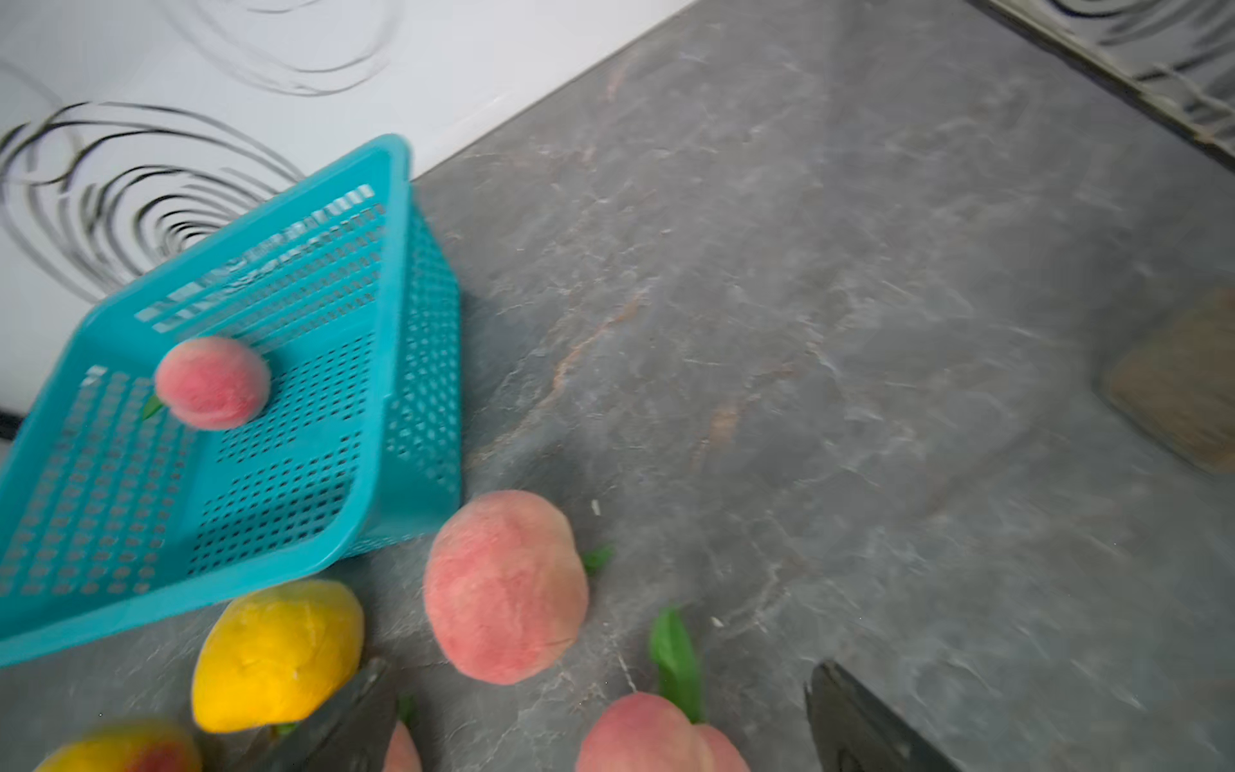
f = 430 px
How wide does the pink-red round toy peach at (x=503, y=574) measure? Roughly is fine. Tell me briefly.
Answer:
7 cm, roughly.
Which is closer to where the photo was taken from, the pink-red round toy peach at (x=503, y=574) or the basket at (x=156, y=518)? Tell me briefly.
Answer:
That would be the pink-red round toy peach.
